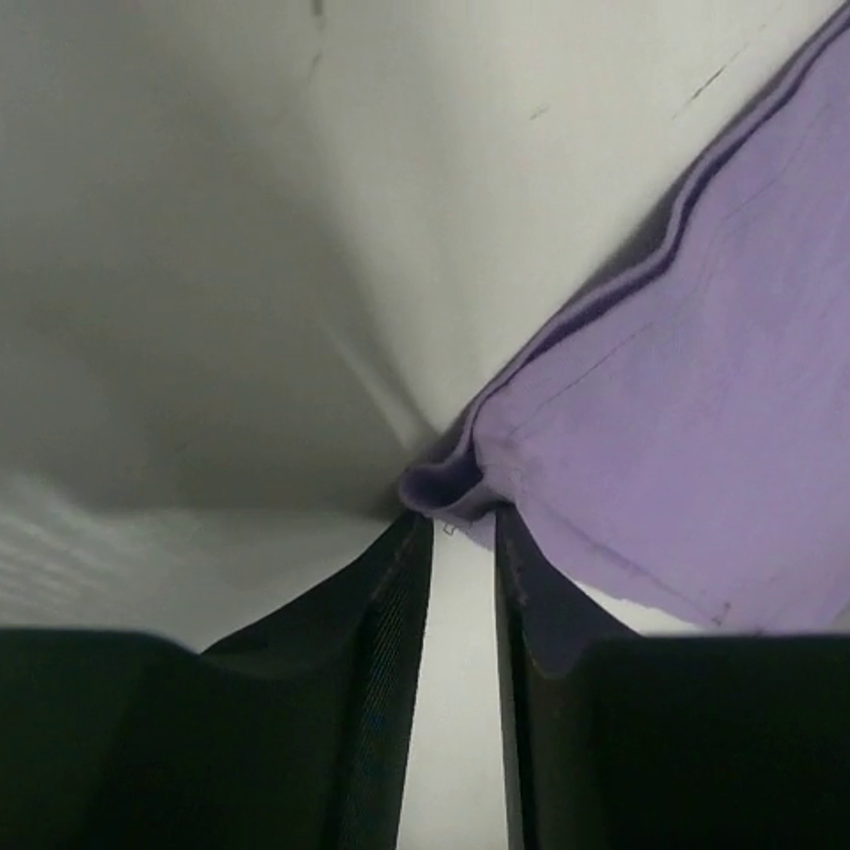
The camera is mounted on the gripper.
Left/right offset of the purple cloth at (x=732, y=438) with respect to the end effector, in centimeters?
right by 8.2

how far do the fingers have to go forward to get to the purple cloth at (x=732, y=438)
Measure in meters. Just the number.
0.055

